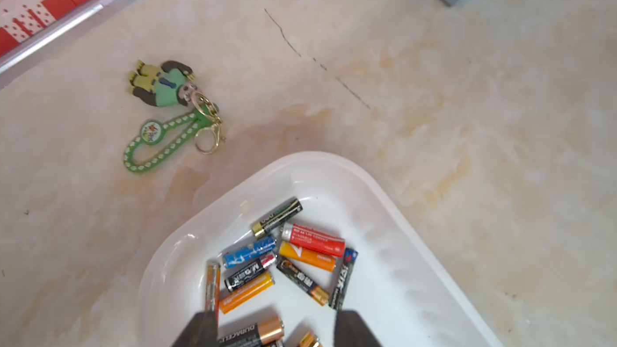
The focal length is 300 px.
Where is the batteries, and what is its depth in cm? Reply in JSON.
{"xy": [306, 256], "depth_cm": 22.4}
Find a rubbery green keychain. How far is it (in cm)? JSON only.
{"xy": [169, 87], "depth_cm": 26.5}
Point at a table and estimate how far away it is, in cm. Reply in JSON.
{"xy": [485, 127], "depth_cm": 25.4}
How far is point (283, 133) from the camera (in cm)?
26.5
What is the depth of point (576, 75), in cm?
26.2
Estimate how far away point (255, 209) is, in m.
0.24
